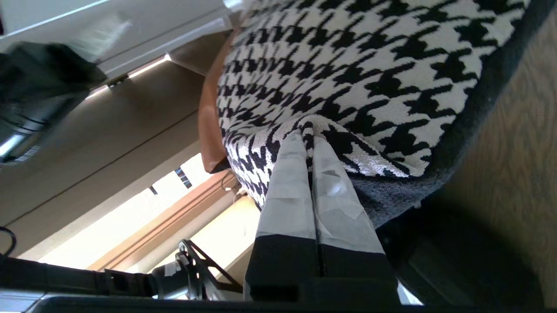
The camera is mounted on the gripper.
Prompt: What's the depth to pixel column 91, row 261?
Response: 131.0 cm

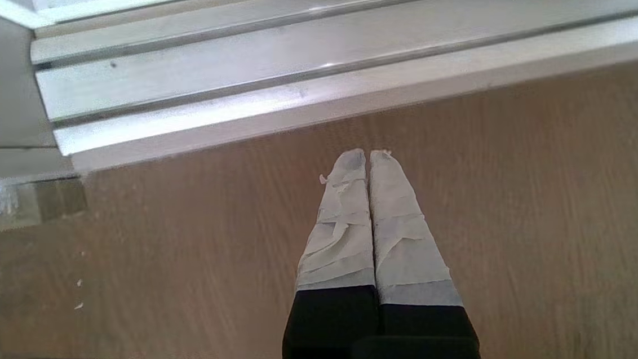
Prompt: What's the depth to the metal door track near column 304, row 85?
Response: 26.0 cm

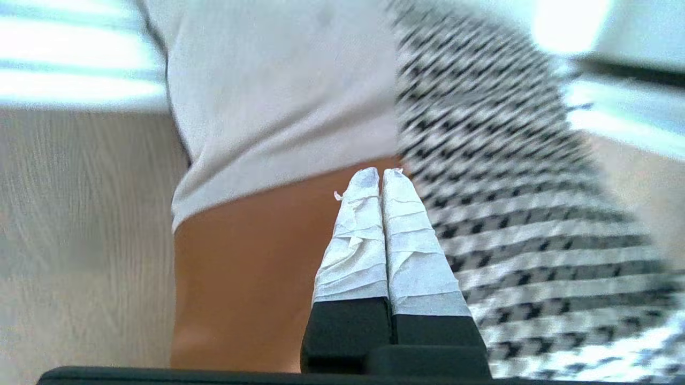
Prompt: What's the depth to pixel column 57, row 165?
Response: 36.6 cm

